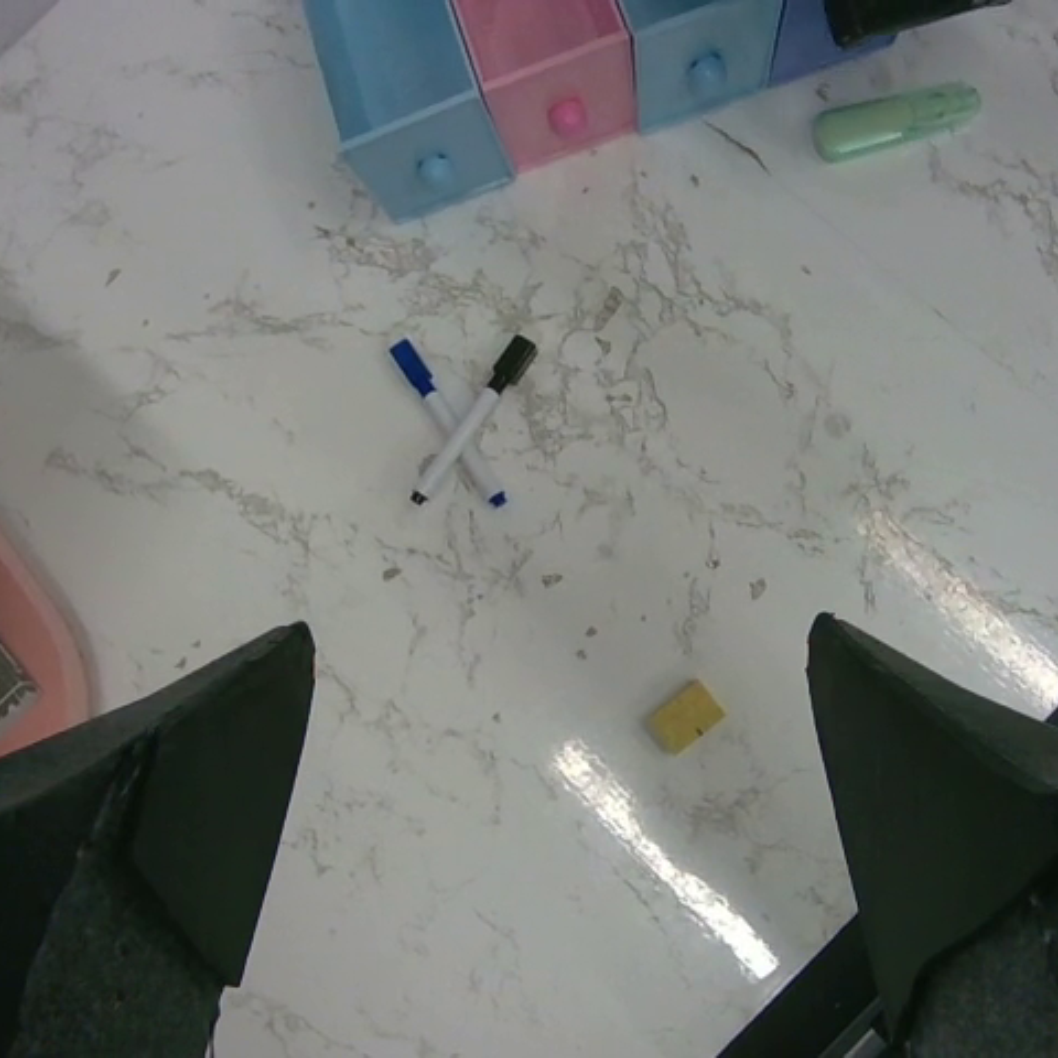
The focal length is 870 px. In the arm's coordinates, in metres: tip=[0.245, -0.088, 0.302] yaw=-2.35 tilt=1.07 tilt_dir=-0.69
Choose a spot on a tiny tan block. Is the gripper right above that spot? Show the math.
Tiny tan block: pixel (677, 726)
Where the gripper would land: (657, 673)
Offset right in the picture ≈ 0.010 m
Offset up in the picture ≈ -0.026 m
Picture right, in the arm's axes = (cos(yaw), sin(yaw)) = (cos(-2.35), sin(-2.35)) = (-0.703, -0.711)
Picture up, in the arm's axes = (-sin(yaw), cos(yaw)) = (0.711, -0.703)
Move = offset right · picture right + offset up · picture up = 0.010 · (-0.703, -0.711) + (-0.026) · (0.711, -0.703) = (-0.026, 0.011) m
Goal = tip + move = (0.245, -0.088) + (-0.026, 0.011) = (0.219, -0.077) m
Length of the move = √((-0.026)² + 0.011²) = 0.028 m
Lined up (within 0.02 m)? 0.028 ≥ 0.02, so no
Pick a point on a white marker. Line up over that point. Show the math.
White marker: pixel (516, 358)
Where the gripper would land: (657, 673)
Offset right in the picture ≈ -0.070 m
Offset up in the picture ≈ 0.163 m
Picture right, in the arm's axes = (cos(yaw), sin(yaw)) = (cos(-2.35), sin(-2.35)) = (-0.703, -0.711)
Picture up, in the arm's axes = (-sin(yaw), cos(yaw)) = (0.711, -0.703)
Move = offset right · picture right + offset up · picture up = -0.070 · (-0.703, -0.711) + 0.163 · (0.711, -0.703) = (0.165, -0.065) m
Goal = tip + move = (0.245, -0.088) + (0.165, -0.065) = (0.410, -0.153) m
Length of the move = √(0.165² + (-0.065)²) = 0.177 m
Lined up already (within 0.02 m)? 0.177 ≥ 0.02, so no
